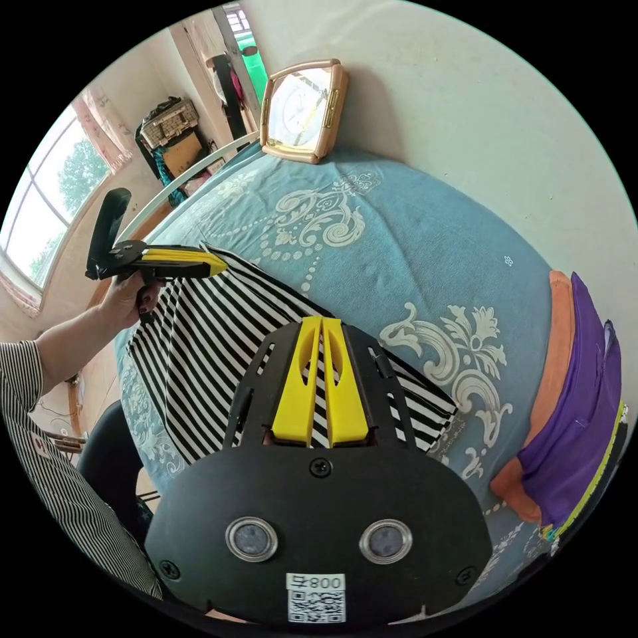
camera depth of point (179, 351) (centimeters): 33
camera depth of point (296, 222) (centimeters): 41
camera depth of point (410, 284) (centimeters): 31
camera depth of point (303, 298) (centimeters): 33
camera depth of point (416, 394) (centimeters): 23
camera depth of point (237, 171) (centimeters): 61
